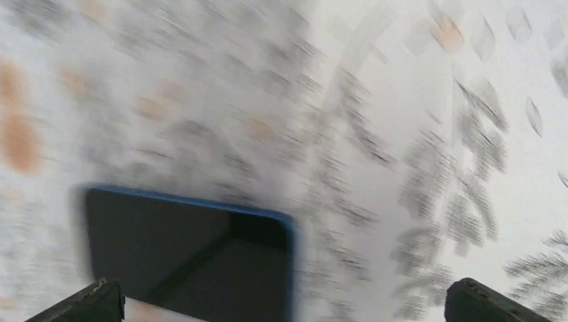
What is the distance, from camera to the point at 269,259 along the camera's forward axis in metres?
0.18

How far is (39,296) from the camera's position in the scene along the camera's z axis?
0.28 metres

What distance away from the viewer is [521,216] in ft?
0.45

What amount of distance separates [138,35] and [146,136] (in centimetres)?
5.5

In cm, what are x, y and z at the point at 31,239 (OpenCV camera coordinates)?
(-19.6, 6.1, 26.6)

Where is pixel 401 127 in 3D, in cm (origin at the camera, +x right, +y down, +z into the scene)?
(4.9, -1.4, 14.8)

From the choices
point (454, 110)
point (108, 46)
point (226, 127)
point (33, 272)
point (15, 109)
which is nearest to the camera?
point (454, 110)

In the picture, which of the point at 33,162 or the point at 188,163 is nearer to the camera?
the point at 188,163

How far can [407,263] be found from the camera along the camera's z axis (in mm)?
156

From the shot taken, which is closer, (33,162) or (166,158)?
(166,158)

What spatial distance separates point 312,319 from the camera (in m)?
0.18

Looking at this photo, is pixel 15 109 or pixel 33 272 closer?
pixel 15 109

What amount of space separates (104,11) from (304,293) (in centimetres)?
18.9

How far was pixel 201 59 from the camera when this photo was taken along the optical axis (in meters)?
0.18

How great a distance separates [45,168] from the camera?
0.798ft

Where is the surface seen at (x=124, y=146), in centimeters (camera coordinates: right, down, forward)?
(-9.6, -0.9, 21.0)

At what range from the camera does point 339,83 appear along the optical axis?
0.507 ft

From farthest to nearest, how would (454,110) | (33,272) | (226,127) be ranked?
(33,272) → (226,127) → (454,110)

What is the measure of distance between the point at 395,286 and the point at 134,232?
14.8 centimetres

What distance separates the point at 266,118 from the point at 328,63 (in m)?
0.04

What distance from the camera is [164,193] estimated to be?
204mm

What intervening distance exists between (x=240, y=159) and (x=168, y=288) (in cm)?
9.2

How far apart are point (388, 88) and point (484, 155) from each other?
0.04 metres
